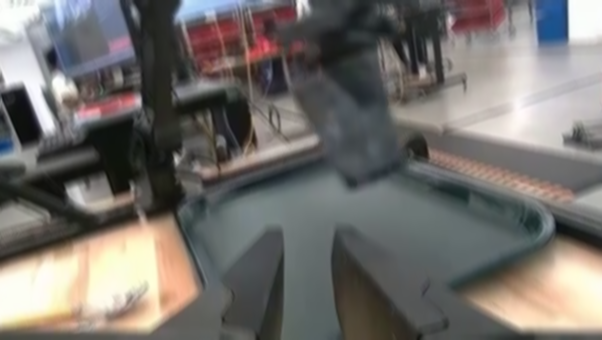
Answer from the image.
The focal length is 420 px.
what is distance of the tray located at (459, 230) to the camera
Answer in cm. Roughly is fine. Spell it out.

fifty centimetres

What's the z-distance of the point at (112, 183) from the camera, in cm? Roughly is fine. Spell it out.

one hundred ten centimetres

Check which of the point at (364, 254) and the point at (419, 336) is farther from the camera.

the point at (364, 254)

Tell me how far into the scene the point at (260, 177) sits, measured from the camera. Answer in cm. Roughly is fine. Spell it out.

seventy-seven centimetres

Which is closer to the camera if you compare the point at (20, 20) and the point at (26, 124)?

the point at (26, 124)

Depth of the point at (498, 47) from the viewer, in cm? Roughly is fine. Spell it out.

six hundred twenty-three centimetres

